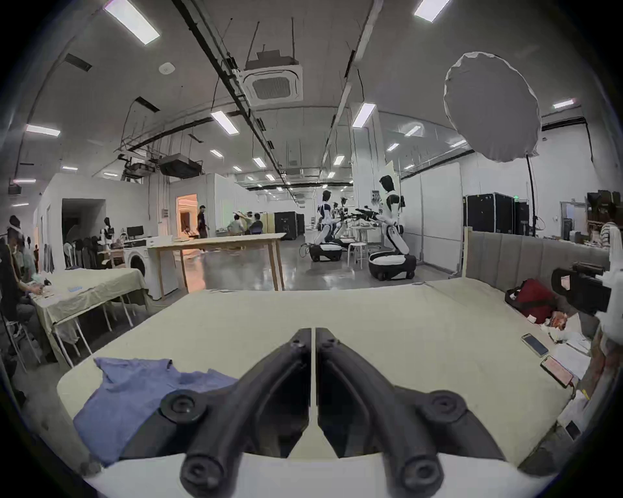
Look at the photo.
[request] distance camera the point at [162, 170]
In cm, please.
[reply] About 475 cm.
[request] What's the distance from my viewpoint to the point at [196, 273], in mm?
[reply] It's roughly 3617 mm from the lens.
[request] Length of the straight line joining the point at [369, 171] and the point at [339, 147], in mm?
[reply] Estimated: 2058 mm.
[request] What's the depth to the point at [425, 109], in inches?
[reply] Looks like 177 in.
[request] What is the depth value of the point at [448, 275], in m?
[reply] It's roughly 2.43 m from the lens.
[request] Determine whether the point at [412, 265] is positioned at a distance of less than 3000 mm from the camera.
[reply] yes
